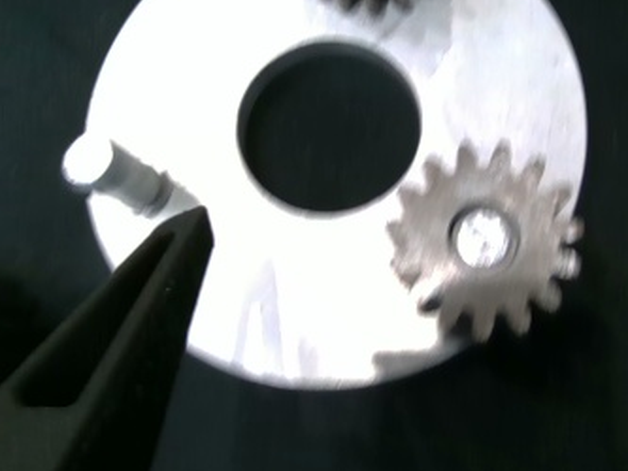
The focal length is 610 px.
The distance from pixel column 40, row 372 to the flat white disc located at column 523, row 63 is five inches.
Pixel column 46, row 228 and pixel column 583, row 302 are six inches apart.
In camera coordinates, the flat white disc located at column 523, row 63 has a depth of six inches.
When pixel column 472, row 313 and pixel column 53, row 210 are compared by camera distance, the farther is pixel column 53, row 210.
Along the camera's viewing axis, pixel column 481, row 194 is five inches out.
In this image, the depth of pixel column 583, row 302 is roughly six inches.
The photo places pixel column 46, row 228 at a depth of seven inches.
